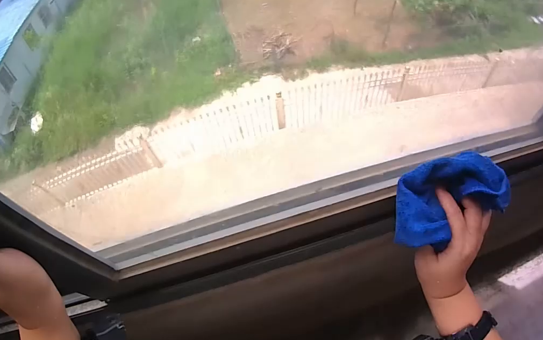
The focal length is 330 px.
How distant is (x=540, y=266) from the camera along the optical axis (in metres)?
1.280

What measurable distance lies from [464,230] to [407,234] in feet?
0.219

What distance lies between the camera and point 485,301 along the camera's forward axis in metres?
1.268

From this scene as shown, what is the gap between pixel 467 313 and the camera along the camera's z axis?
306 mm

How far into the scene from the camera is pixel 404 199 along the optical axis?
0.990 feet

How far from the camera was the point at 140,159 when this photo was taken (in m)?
5.778

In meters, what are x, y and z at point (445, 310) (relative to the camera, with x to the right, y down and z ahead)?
(0.199, 0.159, 0.319)

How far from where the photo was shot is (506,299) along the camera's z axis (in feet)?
4.070

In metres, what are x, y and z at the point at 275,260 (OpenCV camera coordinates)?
(0.004, 0.104, 0.374)

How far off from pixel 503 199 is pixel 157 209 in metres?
0.453

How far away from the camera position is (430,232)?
28.5cm

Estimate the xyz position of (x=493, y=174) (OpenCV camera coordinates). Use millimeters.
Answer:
(219, -2, 277)

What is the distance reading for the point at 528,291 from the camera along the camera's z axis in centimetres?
122.3

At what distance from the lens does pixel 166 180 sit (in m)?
0.473
